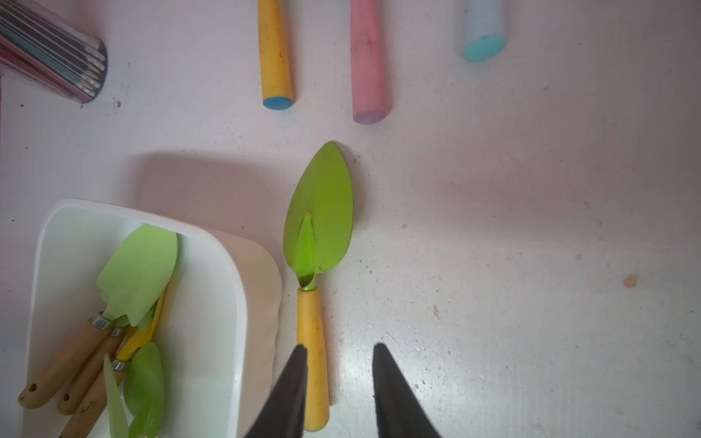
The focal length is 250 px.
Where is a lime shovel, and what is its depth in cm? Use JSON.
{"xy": [135, 276], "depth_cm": 25.2}
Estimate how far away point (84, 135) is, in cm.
33.2
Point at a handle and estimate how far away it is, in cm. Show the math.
Position in the image: (47, 382)
Endpoints: (55, 354), (74, 372)
Size in the image = √((74 - 55)² + (372 - 354)²) = 26 px
Real size ≈ 2.4 cm
Depth = focal length × real size / size in the image = 250 × 2.4 / 26 = 23.1 cm
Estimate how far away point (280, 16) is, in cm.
20.8
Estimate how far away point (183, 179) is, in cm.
26.7
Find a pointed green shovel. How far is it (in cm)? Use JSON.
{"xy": [320, 213], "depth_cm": 18.7}
